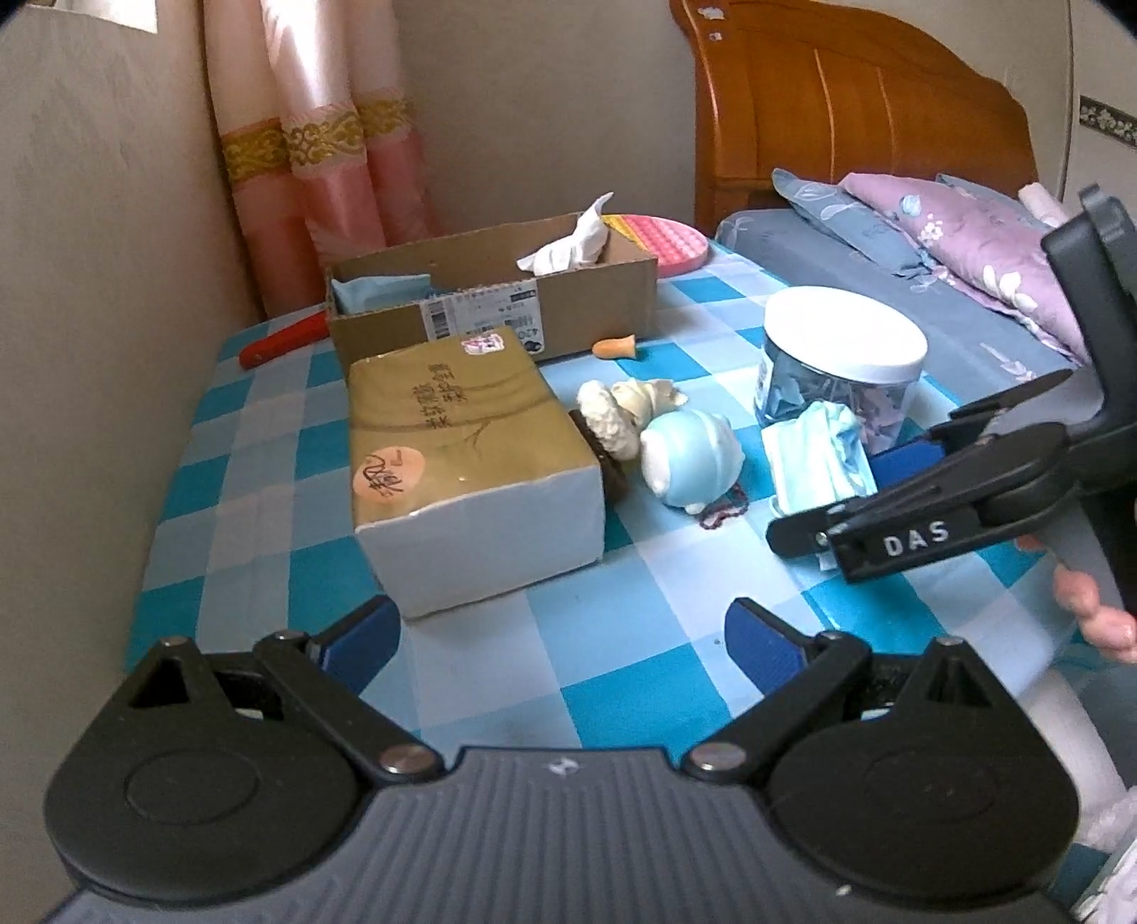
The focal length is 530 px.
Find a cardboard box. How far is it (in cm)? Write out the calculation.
Location: (475, 479)
Opposite edges: (352, 499), (580, 434)
Apparent size = sqrt((580 - 352)^2 + (499 - 434)^2) = 237 px
Actual size: about 9.1 cm
Depth = focal length * actual size / apparent size = 530 * 9.1 / 237 = 20.4 cm
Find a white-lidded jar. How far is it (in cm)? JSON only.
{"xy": [835, 345], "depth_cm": 23.7}
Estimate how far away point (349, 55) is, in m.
0.442
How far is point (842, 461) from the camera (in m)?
0.220
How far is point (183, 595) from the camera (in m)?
0.228
